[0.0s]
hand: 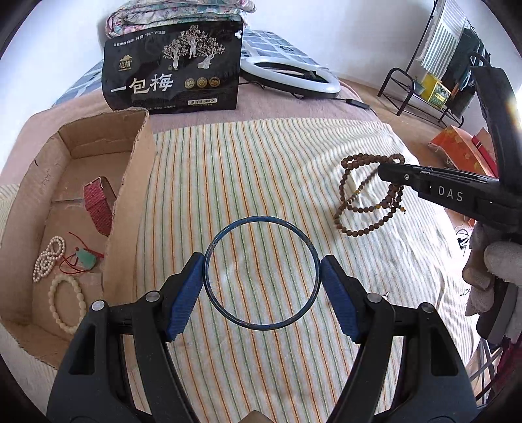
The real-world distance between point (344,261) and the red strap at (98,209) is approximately 23.2 cm.
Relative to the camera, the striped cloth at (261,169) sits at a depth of 23.6 cm.
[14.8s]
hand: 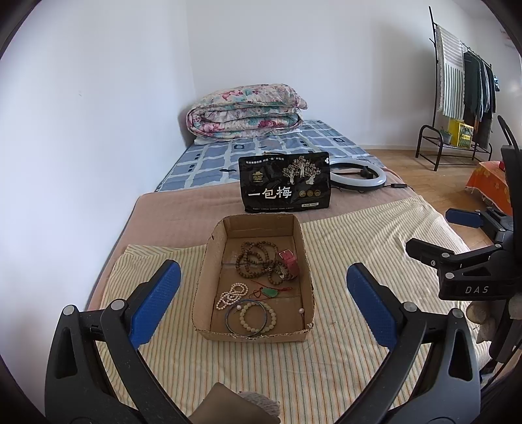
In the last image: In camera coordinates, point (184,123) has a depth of 118.8 cm.
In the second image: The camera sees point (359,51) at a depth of 126.1 cm.
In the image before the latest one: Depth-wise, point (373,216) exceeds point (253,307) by 7.3 cm.
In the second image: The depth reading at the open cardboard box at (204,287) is 31.0 cm.
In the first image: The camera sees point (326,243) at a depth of 19.8 cm.
